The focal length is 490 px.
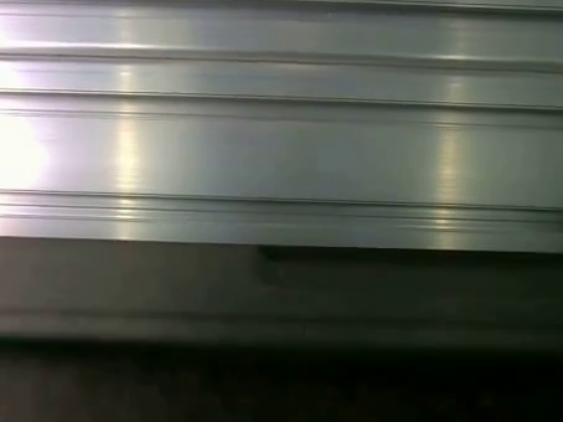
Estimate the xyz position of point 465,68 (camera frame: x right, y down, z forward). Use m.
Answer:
(0.076, -0.059, 0.207)

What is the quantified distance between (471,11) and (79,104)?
167mm

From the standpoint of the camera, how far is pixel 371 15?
0.666 feet

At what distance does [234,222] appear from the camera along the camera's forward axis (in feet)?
0.700

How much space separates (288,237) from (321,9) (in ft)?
0.313

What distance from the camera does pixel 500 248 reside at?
0.217 metres

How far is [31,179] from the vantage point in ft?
0.679

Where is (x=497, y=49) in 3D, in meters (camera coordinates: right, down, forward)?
(0.089, -0.067, 0.207)

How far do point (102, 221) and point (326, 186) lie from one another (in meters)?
0.099

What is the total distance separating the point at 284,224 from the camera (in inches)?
8.41

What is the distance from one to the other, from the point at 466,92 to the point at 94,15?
6.20 inches

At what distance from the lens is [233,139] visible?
0.682ft

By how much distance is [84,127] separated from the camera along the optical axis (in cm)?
20.6

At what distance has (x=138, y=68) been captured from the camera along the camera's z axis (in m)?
0.202

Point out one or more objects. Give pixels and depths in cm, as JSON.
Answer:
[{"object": "table", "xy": [258, 96], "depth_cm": 20.4}]
